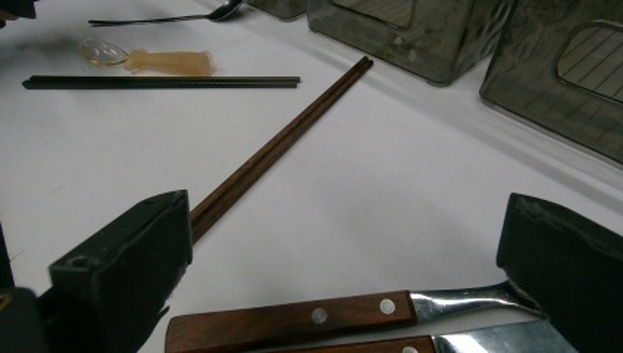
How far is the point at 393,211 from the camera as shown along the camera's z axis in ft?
0.537

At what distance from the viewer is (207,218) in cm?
16.7

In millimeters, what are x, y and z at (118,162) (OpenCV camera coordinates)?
(-126, -10, 207)

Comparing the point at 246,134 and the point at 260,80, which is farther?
the point at 260,80

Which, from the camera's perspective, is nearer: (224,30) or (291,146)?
(291,146)

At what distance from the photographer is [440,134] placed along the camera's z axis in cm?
19.5

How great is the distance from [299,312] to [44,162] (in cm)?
20.7

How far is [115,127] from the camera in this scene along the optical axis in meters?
0.233

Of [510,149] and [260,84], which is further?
[260,84]

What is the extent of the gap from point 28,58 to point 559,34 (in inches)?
17.36

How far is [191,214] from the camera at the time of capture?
0.170 meters

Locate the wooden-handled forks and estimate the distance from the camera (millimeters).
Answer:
(353, 316), 123 millimeters

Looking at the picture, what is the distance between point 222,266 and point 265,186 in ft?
0.167

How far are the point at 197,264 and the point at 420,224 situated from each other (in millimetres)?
111

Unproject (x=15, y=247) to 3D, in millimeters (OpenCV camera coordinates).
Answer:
(-160, 38, 172)

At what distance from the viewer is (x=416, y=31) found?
21.3 centimetres

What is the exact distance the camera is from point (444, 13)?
7.62 inches

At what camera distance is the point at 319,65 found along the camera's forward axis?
0.258 m
